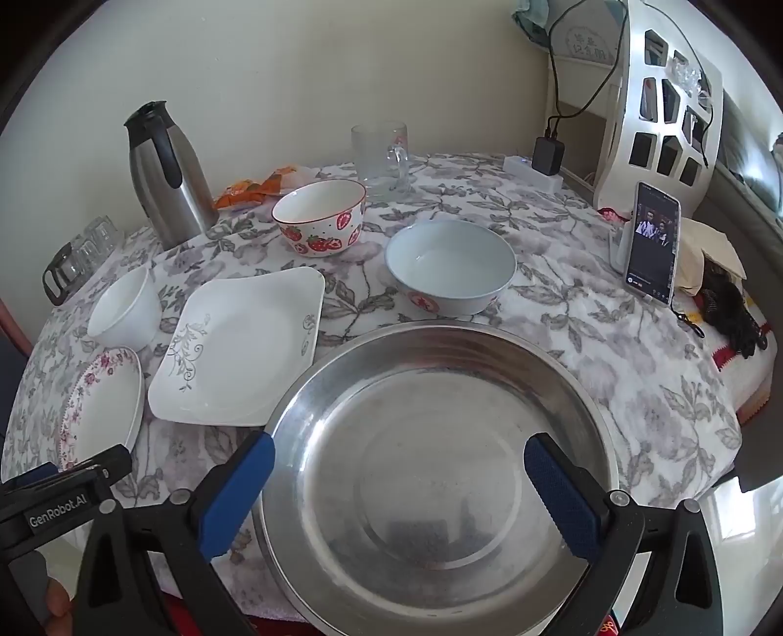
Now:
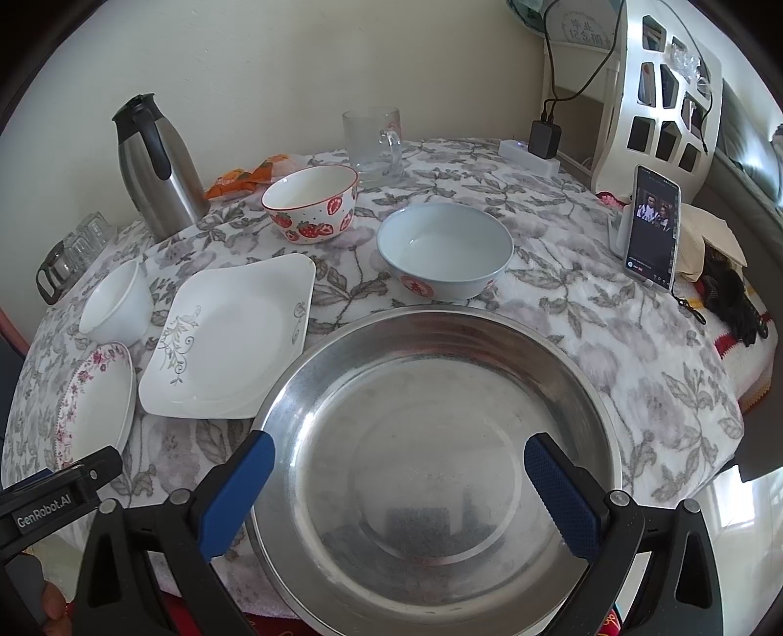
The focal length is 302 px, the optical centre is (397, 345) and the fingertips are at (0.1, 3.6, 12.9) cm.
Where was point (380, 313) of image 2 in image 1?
[387, 327]
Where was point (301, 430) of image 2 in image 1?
[311, 438]
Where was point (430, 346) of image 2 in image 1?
[436, 359]
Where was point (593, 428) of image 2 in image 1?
[591, 438]
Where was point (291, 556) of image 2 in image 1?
[297, 559]
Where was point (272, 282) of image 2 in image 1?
[282, 294]
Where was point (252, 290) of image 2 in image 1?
[262, 301]
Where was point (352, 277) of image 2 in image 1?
[359, 291]
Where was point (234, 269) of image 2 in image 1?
[244, 280]
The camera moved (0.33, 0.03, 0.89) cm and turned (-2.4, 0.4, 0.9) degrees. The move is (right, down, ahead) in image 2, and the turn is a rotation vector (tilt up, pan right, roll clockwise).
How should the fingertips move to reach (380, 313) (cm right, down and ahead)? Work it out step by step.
Match in image 1: (387, 327)
Lens distortion: small
With the camera's turn undone = (387, 327) rotated by (2.4, -0.4, -0.9) degrees = (384, 314)
Parallax in x = 384 - 380 = 4 px, too small to triangulate
Depth ~ 21.3 cm
Right of the camera = (x - centre x) * depth / focal length = (380 - 397) * 21.3 / 302 = -1.2 cm
Down from the camera = (y - centre y) * depth / focal length = (313 - 345) * 21.3 / 302 = -2.3 cm
From the fingertips = (right, down, depth) - fingertips = (-1.2, -2.3, 21.3) - (0.1, 3.6, 12.9) = (-1.3, -5.9, 8.4) cm
Between the fingers? no
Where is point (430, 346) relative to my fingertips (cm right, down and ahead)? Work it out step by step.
Match in image 1: (436, 359)
Lens distortion: small
With the camera's turn undone = (436, 359) rotated by (2.4, -0.4, -0.9) degrees = (434, 346)
Parallax in x = 434 - 430 = 4 px, too small to triangulate
Depth ~ 22.5 cm
Right of the camera = (x - centre x) * depth / focal length = (430 - 397) * 22.5 / 302 = 2.5 cm
Down from the camera = (y - centre y) * depth / focal length = (346 - 345) * 22.5 / 302 = 0.1 cm
From the fingertips = (right, down, depth) - fingertips = (2.5, 0.1, 22.5) - (0.1, 3.6, 12.9) = (2.4, -3.5, 9.6) cm
Between the fingers? no
